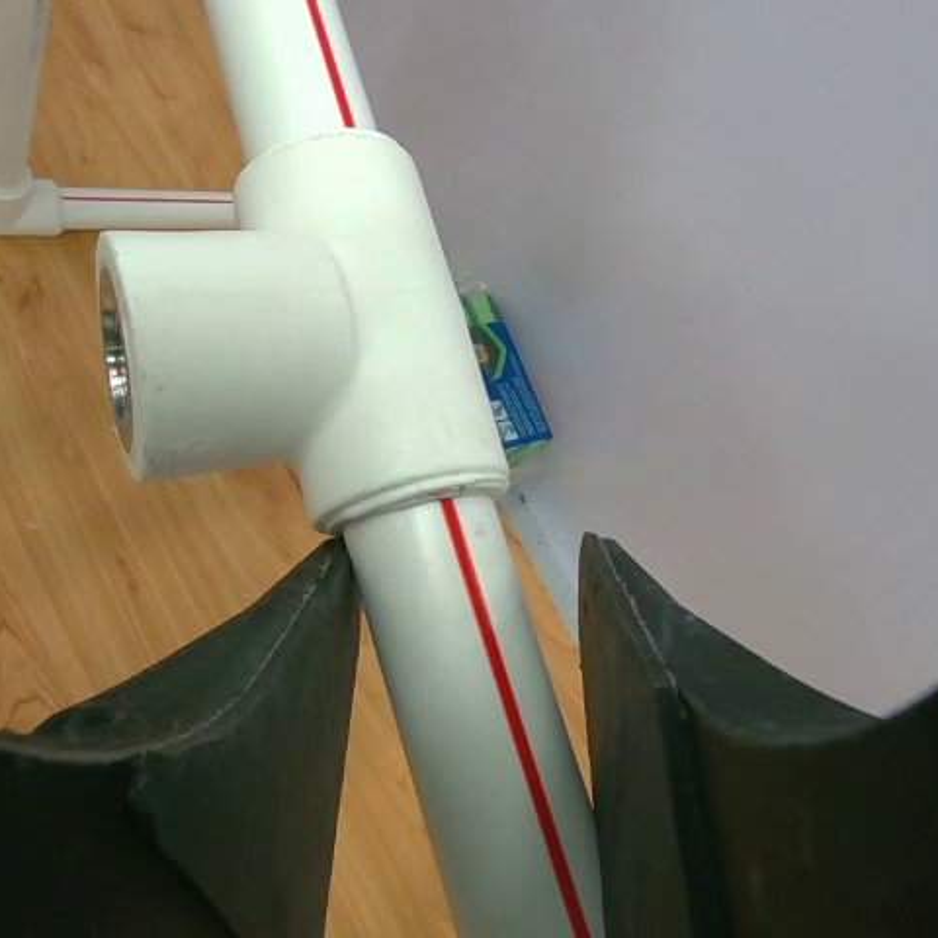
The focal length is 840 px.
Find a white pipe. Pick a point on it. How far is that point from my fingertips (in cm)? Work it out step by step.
Where the fingertips would meet: at (432, 565), depth ≈ 14.9 cm
White pipe: at (489, 825), depth ≈ 11.5 cm
Ahead = object depth - fingertip depth = 11.5 - 14.9 = -3.4 cm
Right of the fingertips ≈ 0.9 cm
Down from the fingertips ≈ 3.2 cm
Distance = sqrt(ahead^2 + right^2 + down^2) = sqrt((-3.4)^2 + 0.9^2 + 3.2^2) = 4.8 cm
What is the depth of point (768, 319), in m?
0.462
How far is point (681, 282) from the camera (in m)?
0.494
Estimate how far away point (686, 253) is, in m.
0.486
